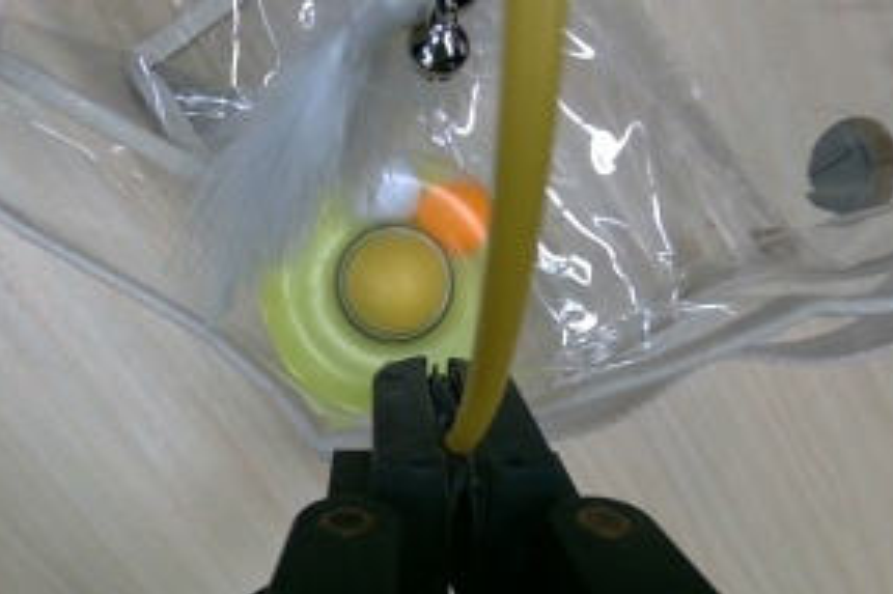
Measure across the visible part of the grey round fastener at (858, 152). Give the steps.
True size: about 4.5 cm
Edges: (839, 212), (869, 120)
Apparent size = sqrt((869 - 839)^2 + (212 - 120)^2) = 97 px
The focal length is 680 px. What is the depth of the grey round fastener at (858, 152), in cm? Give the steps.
Distance from the camera = focal length * true size / apparent size = 680 * 4.5 / 97 = 31.5 cm
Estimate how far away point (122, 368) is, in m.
0.314
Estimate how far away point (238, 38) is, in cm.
29.2
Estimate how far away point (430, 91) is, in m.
0.300
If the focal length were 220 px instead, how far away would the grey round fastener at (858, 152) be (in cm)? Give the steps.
Distance from the camera = focal length * true size / apparent size = 220 * 4.5 / 97 = 10.2 cm
